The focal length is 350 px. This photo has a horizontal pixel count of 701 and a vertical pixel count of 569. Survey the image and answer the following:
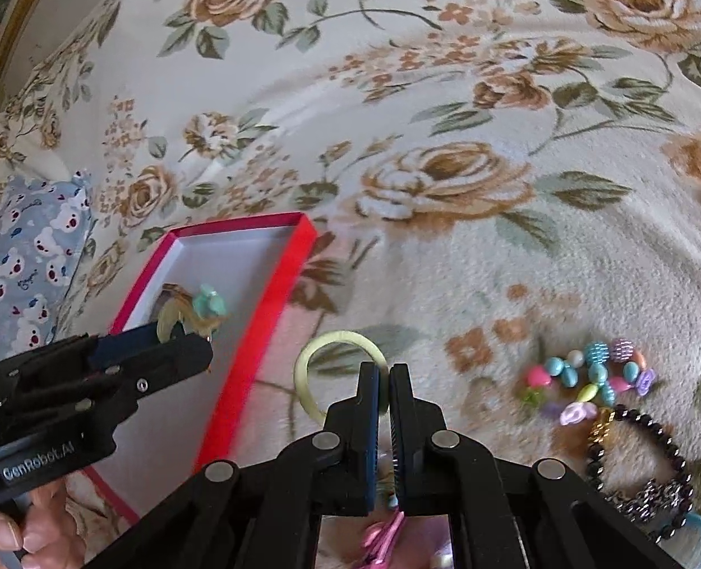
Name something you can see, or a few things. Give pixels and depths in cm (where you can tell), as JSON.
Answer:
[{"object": "pink clip", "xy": [378, 554], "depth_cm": 12.3}, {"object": "dark bead bracelet", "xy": [645, 465]}, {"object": "blue patterned pillow", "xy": [44, 246]}, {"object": "box", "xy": [282, 279], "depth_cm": 26.3}, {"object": "pale yellow ring-shaped hair tie", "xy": [315, 355]}, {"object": "pastel bead bracelet", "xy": [590, 384]}]

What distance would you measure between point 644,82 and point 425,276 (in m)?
0.34

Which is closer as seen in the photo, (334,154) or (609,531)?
(609,531)

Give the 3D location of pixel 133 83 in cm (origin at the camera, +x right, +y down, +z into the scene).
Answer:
(-39.2, -34.9, 44.3)

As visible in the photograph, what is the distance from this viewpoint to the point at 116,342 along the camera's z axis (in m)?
0.15

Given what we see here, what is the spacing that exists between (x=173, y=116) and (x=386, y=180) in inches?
16.75

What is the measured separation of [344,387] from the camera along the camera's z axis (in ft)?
0.66

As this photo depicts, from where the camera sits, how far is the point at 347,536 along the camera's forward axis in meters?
0.14

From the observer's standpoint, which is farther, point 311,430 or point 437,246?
point 437,246

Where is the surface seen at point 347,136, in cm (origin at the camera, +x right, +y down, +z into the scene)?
(-0.6, -16.9, 37.0)

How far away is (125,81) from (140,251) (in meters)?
0.32

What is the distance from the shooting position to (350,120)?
15.29 inches

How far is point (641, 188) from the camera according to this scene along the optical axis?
173 millimetres

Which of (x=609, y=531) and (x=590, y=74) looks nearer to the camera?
(x=609, y=531)

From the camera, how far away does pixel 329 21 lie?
36.8 cm

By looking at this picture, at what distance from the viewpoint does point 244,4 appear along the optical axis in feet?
1.19

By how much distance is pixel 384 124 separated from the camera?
1.148ft
